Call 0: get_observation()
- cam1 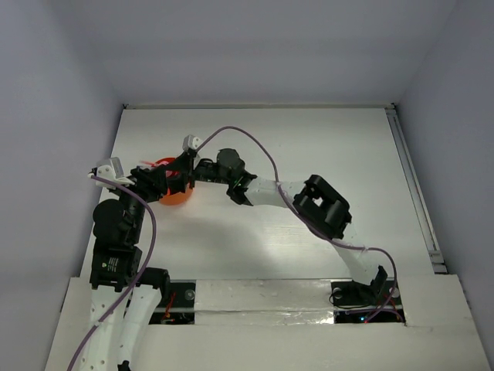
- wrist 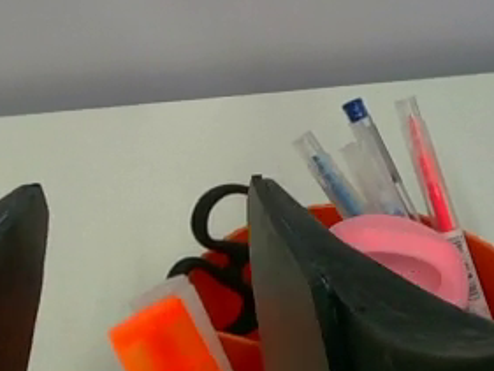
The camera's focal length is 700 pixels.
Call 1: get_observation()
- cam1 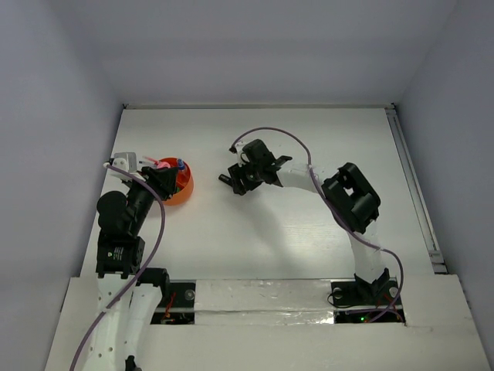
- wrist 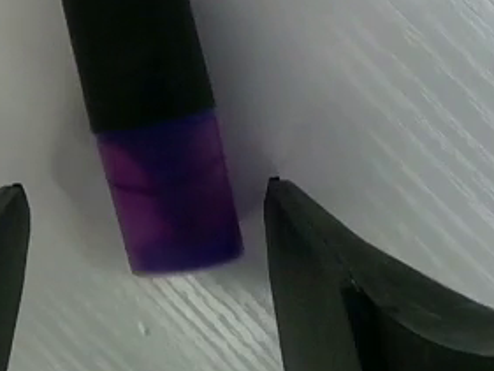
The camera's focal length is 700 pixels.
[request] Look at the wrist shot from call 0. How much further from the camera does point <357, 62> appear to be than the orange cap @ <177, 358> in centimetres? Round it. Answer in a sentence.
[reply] The front-to-back separation from the orange cap @ <177, 358> back to point <357, 62> is 29 centimetres.
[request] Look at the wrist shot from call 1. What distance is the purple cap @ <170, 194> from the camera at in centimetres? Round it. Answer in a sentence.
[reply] The purple cap @ <170, 194> has a depth from the camera of 14 centimetres.
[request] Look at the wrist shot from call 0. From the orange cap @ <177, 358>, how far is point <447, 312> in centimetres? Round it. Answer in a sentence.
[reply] The segment joining the orange cap @ <177, 358> and point <447, 312> has a length of 14 centimetres.
